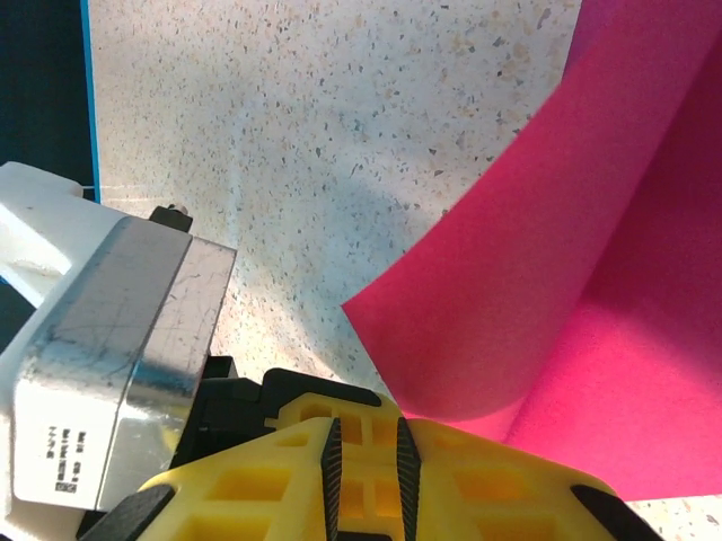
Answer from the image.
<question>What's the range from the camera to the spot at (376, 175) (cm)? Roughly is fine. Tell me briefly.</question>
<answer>Roughly 17 cm.</answer>
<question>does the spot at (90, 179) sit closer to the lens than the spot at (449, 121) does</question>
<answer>No.</answer>
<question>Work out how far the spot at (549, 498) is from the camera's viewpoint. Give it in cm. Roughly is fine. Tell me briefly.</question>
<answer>About 6 cm.</answer>
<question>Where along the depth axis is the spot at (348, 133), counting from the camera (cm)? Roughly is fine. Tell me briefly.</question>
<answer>Looks like 18 cm.</answer>
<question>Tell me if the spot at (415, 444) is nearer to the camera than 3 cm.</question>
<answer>No.</answer>
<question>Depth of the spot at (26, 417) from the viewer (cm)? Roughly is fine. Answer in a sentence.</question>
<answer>The spot at (26, 417) sits about 8 cm away.</answer>
